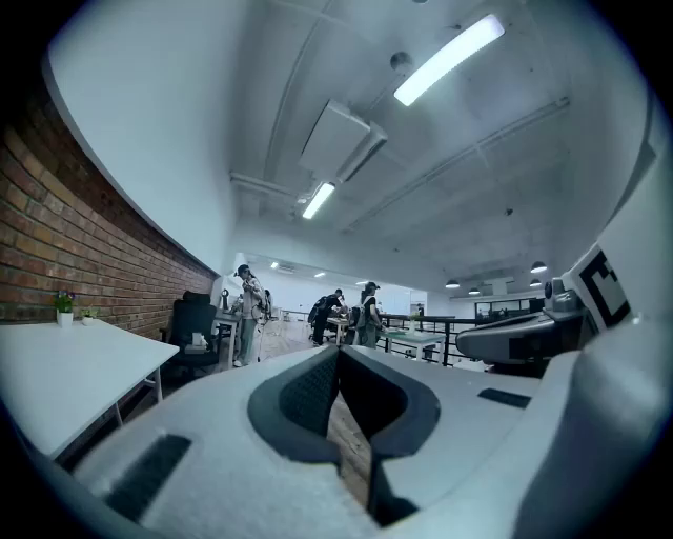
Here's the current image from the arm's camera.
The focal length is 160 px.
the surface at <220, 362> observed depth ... 1.85 m.
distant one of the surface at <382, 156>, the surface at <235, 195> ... The surface at <235, 195>.
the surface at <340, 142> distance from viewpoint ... 1.44 m.
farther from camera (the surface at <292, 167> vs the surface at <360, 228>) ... The surface at <360, 228>.
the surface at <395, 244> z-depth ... 5.18 m.
